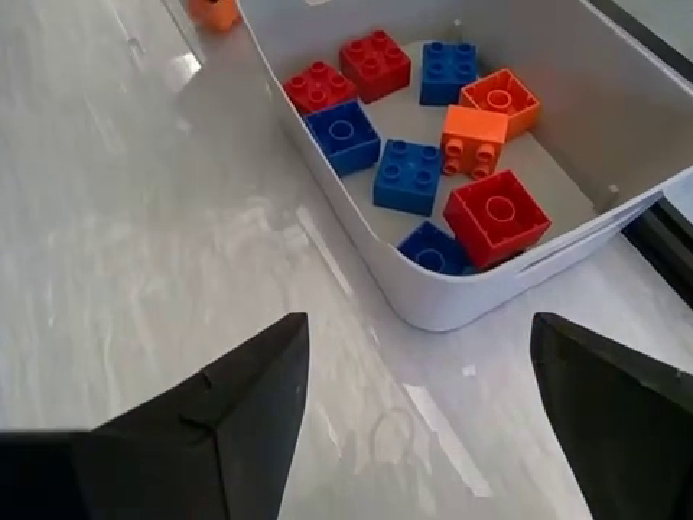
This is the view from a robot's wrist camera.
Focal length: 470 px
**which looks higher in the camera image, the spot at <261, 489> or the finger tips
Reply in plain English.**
In the camera image, the finger tips appear higher than the spot at <261, 489>.

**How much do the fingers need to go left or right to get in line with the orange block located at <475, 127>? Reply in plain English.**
The sideways correction needed to align the end effector with the orange block located at <475, 127> is 4.2 cm to the right.

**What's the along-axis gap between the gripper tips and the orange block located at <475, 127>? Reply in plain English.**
Only counting the approach direction, the orange block located at <475, 127> is forward of the fingertip plane by 15.2 cm.

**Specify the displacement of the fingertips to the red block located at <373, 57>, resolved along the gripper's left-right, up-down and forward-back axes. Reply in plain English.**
The arm brings its fingertips to the red block located at <373, 57> by translating the gripper 1.0 cm to the left, 7.0 cm up and 20.3 cm forward.

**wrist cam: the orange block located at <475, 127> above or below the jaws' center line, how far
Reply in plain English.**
According to the wrist camera, the orange block located at <475, 127> sits relative to the claw's center line at 3.5 cm up.

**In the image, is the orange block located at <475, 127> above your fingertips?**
Yes.

